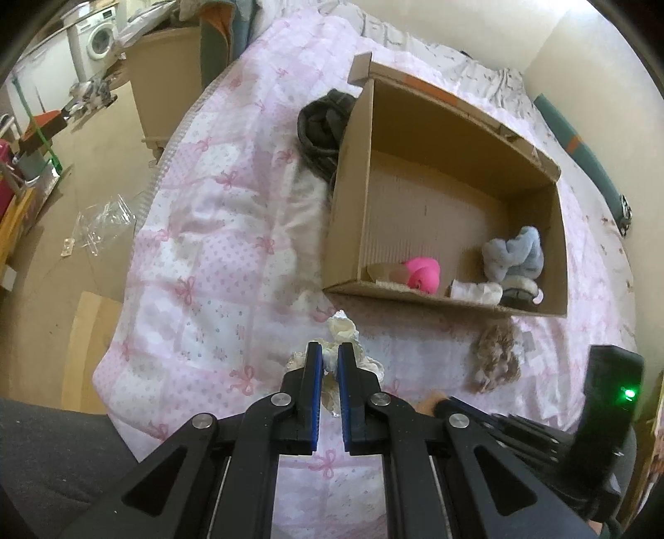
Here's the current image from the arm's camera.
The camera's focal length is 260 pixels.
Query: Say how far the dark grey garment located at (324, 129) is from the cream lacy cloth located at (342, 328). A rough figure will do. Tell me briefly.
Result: Approximately 0.25 metres.
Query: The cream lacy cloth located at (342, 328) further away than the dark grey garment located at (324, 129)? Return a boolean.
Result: False
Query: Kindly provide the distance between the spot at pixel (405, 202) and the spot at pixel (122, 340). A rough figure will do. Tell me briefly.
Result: Straight line: 0.34 metres.
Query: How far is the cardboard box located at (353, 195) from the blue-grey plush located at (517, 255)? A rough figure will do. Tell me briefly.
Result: Just about 0.21 metres.
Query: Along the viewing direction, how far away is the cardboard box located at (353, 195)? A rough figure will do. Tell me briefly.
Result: Its depth is about 0.18 metres.
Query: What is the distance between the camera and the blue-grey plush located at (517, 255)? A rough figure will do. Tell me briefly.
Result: Looks like 0.24 metres.
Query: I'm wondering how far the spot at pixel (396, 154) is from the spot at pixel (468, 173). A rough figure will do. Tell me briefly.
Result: 0.10 metres or so.
